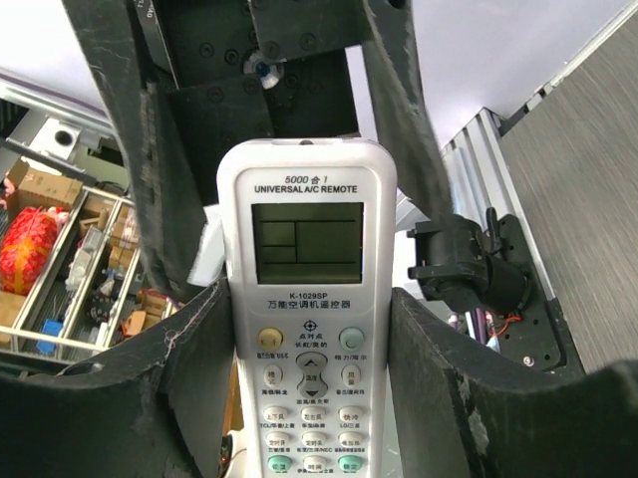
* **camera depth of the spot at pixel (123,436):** 6.2 cm.
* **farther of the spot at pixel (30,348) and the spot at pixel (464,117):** The spot at pixel (30,348).
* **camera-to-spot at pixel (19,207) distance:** 353.4 cm.
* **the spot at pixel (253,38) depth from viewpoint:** 17.8 cm.
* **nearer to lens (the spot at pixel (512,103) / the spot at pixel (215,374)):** The spot at pixel (215,374).
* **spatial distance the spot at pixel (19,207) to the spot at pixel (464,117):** 392.5 cm.
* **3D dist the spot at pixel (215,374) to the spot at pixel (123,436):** 5.2 cm.
